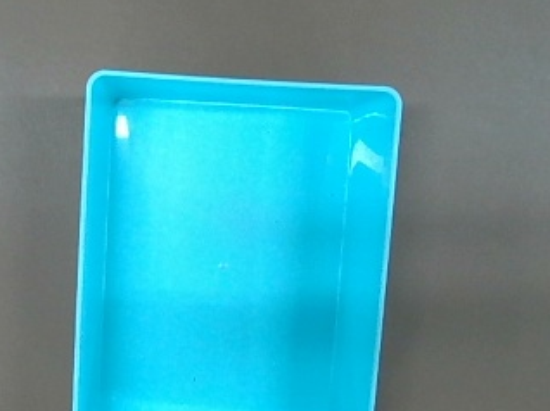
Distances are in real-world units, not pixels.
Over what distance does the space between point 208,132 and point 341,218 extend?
14.8cm

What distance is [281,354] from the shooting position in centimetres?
63.8

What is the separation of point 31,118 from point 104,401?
0.273 metres

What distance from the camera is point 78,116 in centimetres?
59.7

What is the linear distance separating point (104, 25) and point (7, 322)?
28.8 cm

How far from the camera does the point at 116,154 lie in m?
0.604

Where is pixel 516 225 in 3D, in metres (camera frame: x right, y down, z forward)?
(0.224, 0.020, 0.666)

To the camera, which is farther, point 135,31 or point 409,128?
point 409,128

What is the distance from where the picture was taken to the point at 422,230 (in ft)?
2.139

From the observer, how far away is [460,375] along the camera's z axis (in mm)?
666

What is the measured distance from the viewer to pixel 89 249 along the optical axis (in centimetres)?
52.7

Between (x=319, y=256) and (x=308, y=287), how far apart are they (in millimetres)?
31

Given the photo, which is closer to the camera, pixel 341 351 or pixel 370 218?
pixel 370 218

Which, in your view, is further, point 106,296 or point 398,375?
point 398,375

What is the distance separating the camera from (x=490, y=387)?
26.42 inches

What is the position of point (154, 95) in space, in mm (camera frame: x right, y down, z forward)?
(-106, -96, 586)

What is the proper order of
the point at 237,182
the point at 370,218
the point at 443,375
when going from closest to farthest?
the point at 370,218 → the point at 237,182 → the point at 443,375

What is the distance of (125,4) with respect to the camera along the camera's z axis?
0.598 m

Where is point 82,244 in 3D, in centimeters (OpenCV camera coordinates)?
(-15.0, 3.0, 50.7)

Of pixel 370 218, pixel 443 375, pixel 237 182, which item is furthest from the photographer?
pixel 443 375

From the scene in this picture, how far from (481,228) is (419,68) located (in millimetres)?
161

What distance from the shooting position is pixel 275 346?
25.06 inches

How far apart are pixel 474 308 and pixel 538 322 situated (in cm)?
6.5
